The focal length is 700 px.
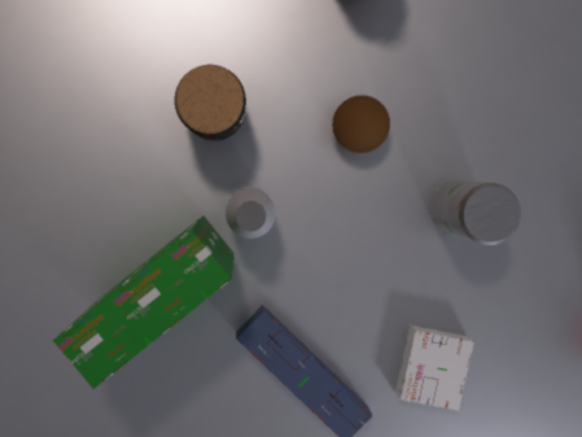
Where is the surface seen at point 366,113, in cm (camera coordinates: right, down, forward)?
(8.3, -11.7, 78.4)

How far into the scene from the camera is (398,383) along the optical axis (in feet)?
2.849

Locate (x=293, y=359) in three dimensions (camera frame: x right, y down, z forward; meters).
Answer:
(0.002, 0.166, 0.827)

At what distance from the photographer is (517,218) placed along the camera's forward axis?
29.38 inches

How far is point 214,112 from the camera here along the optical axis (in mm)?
699

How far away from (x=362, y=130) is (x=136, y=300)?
1.034 ft

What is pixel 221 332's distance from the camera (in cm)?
85.6

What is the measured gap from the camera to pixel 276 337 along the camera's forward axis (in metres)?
0.823

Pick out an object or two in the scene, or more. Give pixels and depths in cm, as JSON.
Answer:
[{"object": "bottle", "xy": [250, 213], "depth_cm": 69.8}, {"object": "box", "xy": [303, 374], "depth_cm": 82.9}]

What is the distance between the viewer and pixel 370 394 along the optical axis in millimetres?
875

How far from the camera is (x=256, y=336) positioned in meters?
0.821

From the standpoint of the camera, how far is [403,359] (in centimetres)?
86.7

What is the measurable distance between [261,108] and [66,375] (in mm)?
403

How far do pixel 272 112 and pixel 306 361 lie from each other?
0.299 m
